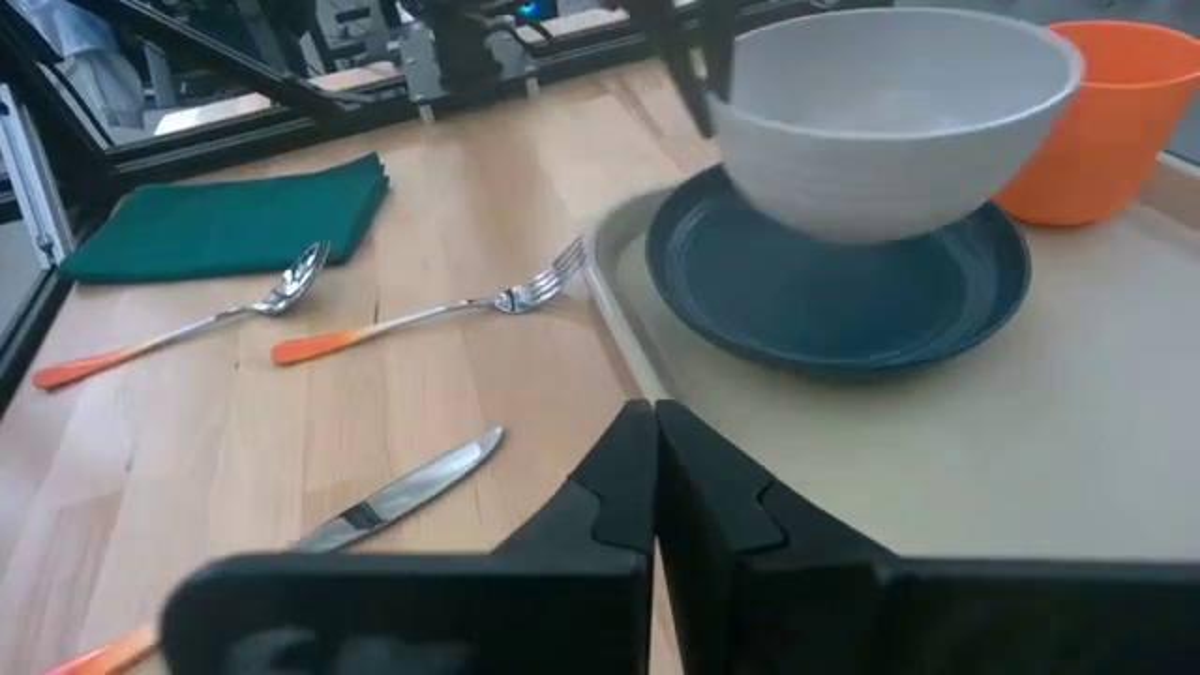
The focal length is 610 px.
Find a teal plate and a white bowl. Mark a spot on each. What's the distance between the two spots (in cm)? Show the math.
Teal plate: pixel (846, 284), depth ≈ 34.1 cm
White bowl: pixel (891, 115), depth ≈ 31.6 cm
Difference in the image plane ≈ 8.8 cm
Depth difference = 34.1 - 31.6 = 2.5 cm
Total distance = √(difference in the image plane² + depth difference²) = √(8.8² + 2.5²) = 9.1 cm
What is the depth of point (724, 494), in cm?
7.1
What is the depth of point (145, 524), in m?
0.298
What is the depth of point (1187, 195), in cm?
35.0
